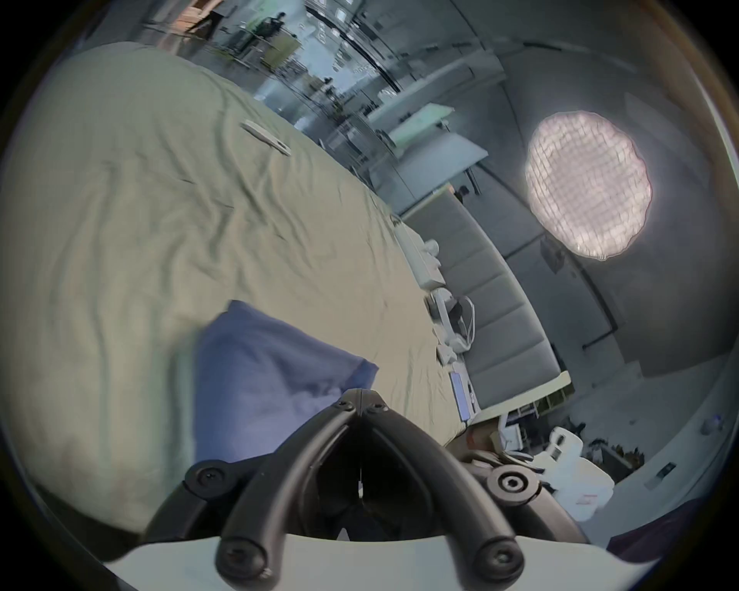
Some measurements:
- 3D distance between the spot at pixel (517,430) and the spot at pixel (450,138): 4.0m
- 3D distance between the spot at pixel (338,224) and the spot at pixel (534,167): 1.3m
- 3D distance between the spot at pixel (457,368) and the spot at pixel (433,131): 4.4m
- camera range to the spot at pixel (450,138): 2.8m
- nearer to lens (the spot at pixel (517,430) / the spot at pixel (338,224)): the spot at pixel (338,224)
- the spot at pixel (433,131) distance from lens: 3.3m
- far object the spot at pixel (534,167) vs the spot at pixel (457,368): the spot at pixel (534,167)
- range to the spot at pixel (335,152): 3.3m
